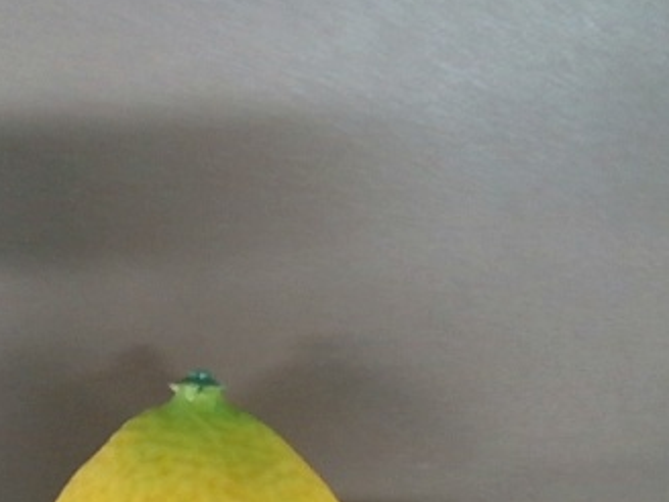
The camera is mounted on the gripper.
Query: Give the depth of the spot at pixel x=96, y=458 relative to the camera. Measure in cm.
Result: About 12.6 cm from the camera.
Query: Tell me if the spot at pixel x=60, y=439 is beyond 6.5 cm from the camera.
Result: yes
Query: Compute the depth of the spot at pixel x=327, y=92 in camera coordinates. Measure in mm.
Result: The camera is 153 mm from the spot at pixel x=327, y=92.
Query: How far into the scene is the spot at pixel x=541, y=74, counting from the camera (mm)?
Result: I'd say 156 mm.
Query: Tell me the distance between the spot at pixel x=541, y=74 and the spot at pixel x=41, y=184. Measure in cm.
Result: Straight line: 9.8 cm.
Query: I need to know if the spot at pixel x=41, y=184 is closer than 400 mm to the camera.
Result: yes
